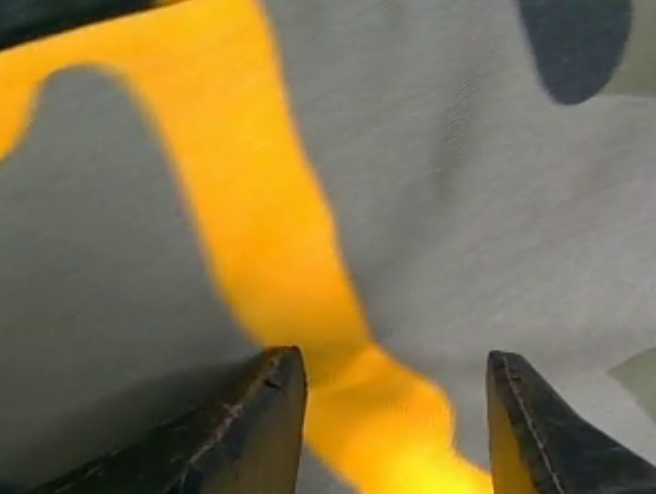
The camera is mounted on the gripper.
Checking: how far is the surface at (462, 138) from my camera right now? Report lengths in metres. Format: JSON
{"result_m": 0.149}

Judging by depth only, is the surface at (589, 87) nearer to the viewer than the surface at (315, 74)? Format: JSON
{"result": false}

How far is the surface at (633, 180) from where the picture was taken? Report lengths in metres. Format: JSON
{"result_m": 0.177}

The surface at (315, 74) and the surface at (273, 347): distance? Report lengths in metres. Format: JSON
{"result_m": 0.047}

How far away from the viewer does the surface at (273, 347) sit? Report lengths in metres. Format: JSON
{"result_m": 0.144}

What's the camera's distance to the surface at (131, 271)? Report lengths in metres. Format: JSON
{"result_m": 0.123}

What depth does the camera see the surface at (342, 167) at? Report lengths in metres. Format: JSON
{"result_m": 0.137}

